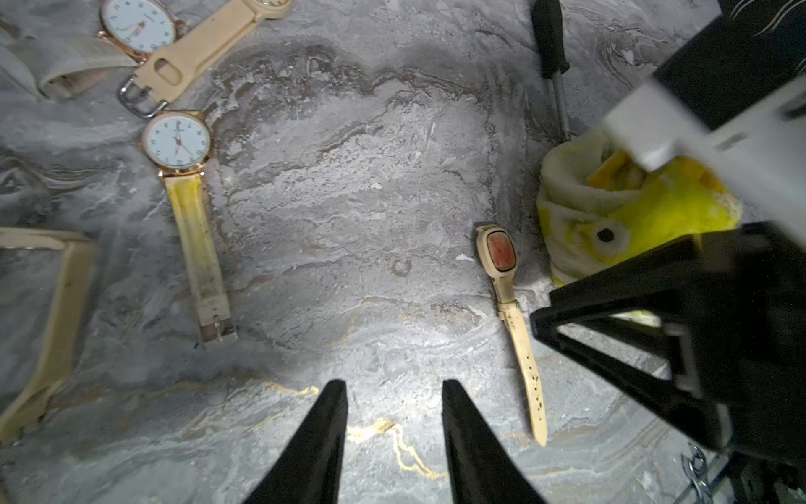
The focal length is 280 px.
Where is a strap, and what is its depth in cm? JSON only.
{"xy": [208, 292], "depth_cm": 14.2}
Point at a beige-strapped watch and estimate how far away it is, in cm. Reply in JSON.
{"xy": [493, 242], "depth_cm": 20.6}
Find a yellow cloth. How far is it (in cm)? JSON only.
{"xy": [600, 226], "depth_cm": 19.5}
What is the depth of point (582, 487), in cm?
21.3
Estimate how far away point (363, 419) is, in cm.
16.6
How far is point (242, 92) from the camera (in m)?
0.17
